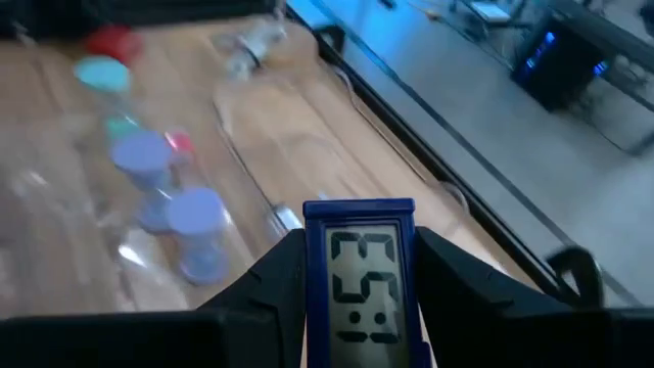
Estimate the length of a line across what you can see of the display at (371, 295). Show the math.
True span ≈ 1.9 cm
Edges: (329, 298), (403, 294)
Span in the image = √((403 - 329)² + (298 - 294)²) = 74 px
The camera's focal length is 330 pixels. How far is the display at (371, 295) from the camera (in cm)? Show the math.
Depth = focal length · true span / span in the image = 330 · 1.9 / 74 = 8.5 cm
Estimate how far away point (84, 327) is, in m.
0.034
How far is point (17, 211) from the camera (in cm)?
31.8
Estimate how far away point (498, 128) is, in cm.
229.0
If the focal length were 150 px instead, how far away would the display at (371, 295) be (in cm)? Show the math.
Depth = focal length · true span / span in the image = 150 · 1.9 / 74 = 3.9 cm
